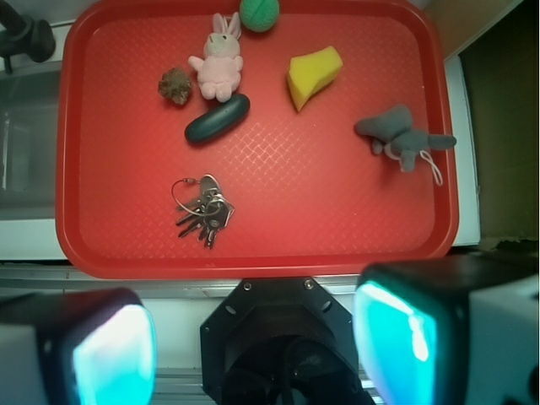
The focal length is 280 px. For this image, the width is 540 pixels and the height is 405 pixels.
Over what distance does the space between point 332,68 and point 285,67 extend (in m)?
0.054

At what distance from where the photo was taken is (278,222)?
289mm

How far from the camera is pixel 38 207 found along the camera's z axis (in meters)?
0.286

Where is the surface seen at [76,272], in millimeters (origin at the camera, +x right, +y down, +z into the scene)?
(-190, 69, 283)

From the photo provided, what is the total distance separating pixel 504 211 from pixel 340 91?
212 millimetres

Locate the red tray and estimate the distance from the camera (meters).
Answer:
(83, 212), 0.284 meters

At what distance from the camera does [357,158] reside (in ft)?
0.964

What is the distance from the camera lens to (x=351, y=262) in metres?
0.280

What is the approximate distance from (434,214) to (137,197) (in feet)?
1.034

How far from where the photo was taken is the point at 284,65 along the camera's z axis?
11.70 inches

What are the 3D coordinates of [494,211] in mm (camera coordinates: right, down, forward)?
(254, 5, 277)

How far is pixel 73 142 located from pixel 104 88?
0.219 feet

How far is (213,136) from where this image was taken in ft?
0.922

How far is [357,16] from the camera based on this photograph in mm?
302

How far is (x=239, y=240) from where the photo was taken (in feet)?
0.943
